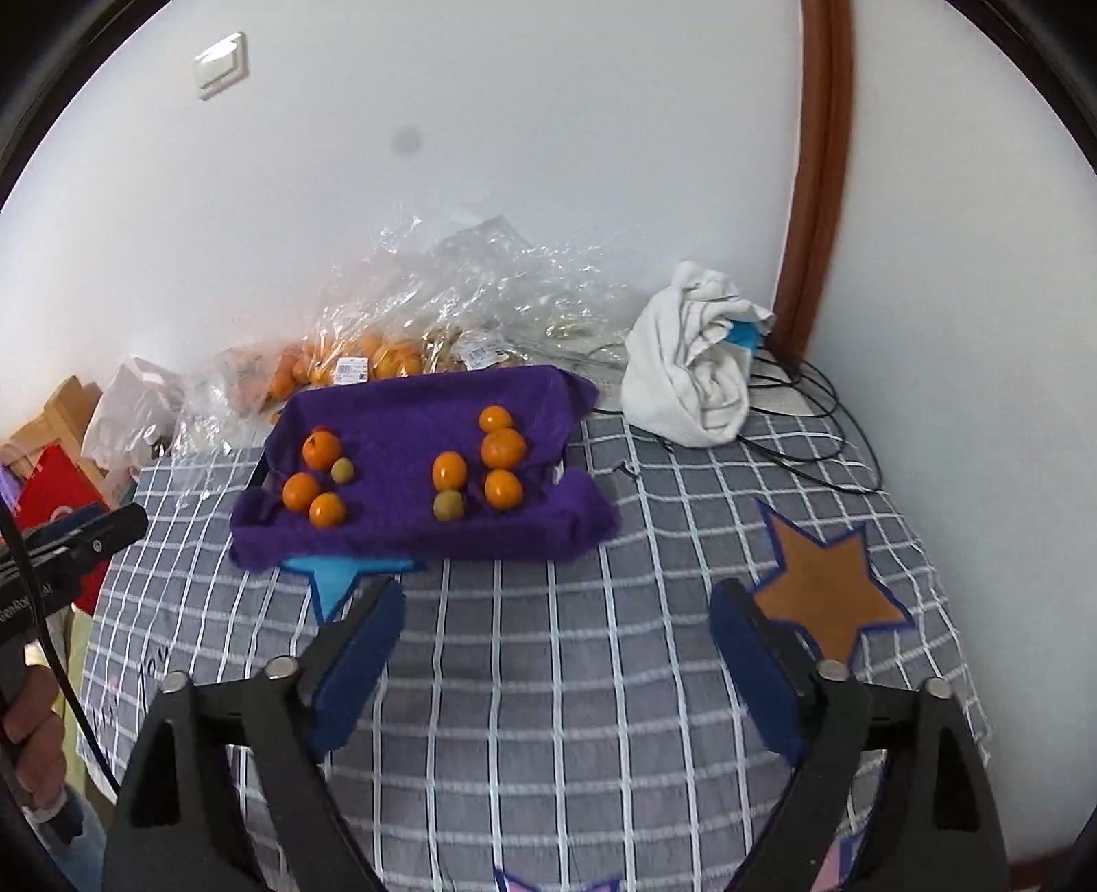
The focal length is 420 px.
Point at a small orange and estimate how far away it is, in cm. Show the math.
Pixel: (504, 447)
Endpoints: (481, 448), (526, 448)
Apparent size = 526 − 481 = 45 px
Actual size ≈ 4.1 cm
Distance from the camera = focal length × actual size / apparent size = 420 × 4.1 / 45 = 38.3 cm
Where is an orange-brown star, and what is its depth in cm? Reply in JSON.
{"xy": [824, 587], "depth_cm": 29.4}
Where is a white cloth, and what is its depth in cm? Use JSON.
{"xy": [683, 388], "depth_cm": 37.7}
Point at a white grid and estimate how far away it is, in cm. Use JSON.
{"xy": [554, 722], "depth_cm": 24.4}
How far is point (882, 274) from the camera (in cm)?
36.4
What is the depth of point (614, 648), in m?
0.281
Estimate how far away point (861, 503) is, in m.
0.359
